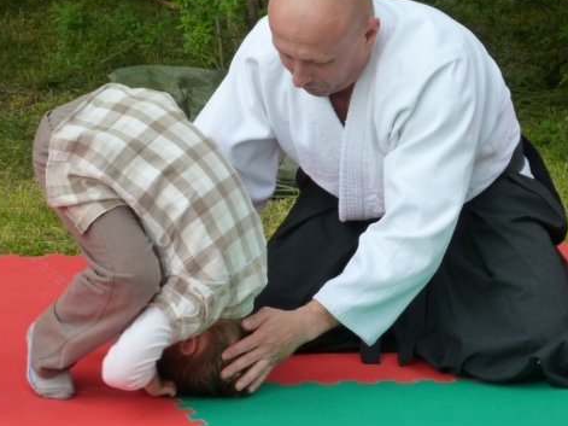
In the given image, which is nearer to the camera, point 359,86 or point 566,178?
point 359,86

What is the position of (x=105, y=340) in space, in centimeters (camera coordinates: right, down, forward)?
(-44, 31, 312)

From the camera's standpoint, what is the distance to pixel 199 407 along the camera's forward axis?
3262mm

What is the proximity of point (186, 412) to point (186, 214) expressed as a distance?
0.52 metres

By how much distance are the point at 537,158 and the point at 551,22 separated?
11.3ft

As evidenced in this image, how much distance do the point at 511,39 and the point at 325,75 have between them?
15.2 ft

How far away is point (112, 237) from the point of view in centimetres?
301

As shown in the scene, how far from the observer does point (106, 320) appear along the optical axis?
3076 mm

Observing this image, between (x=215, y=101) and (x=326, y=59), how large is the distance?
1.86 ft

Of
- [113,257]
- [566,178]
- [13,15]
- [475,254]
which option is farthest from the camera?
[13,15]

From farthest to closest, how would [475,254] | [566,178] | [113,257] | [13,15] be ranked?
[13,15] > [566,178] > [475,254] > [113,257]

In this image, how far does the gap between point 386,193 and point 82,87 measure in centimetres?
410

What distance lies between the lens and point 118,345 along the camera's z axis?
307 cm

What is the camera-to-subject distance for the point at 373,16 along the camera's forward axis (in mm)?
3279

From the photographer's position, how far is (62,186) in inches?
120

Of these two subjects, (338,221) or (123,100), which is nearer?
(123,100)

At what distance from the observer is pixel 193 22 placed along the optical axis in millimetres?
6039

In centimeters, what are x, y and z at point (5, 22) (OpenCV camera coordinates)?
(-180, -123, 825)

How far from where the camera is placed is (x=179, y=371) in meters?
3.27

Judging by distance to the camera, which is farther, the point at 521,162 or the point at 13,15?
the point at 13,15

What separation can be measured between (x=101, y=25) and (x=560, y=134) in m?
2.40

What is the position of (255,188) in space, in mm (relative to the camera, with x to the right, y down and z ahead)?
(-86, -71, 3769)

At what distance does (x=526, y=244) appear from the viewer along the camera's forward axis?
359cm
